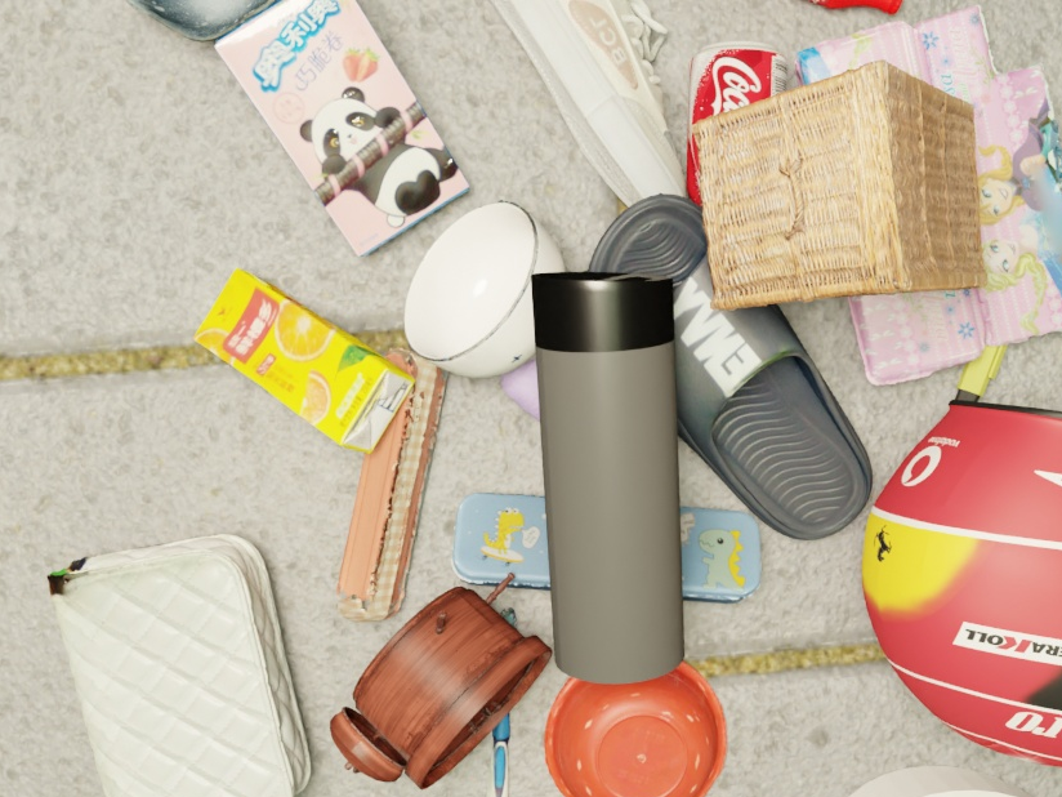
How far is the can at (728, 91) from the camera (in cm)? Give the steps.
Opposite edges: (786, 59), (686, 190)
Real size across the view ≈ 10.7 cm
Apparent size = √((786 - 686)² + (190 - 59)²) = 165 px
Focal length ≈ 1180 px
Depth = focal length × real size / apparent size = 1180 × 10.7 / 165 = 76.5 cm
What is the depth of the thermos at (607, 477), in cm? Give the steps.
Opposite edges: (602, 272), (615, 685)
Real size across the view ≈ 24.9 cm
Apparent size = √((615 - 602)² + (685 - 272)²) = 413 px
Depth = focal length × real size / apparent size = 1180 × 24.9 / 413 = 71.1 cm
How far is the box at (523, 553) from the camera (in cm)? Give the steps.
Opposite edges: (454, 535), (761, 559)
Real size across the view ≈ 20.7 cm
Apparent size = √((761 - 454)² + (559 - 535)²) = 308 px
Depth = focal length × real size / apparent size = 1180 × 20.7 / 308 = 79.3 cm
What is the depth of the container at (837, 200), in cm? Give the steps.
Opposite edges: (698, 188), (979, 190)
Real size across the view ≈ 16.3 cm
Apparent size = √((979 - 698)² + (190 - 188)²) = 281 px
Depth = focal length × real size / apparent size = 1180 × 16.3 / 281 = 68.4 cm
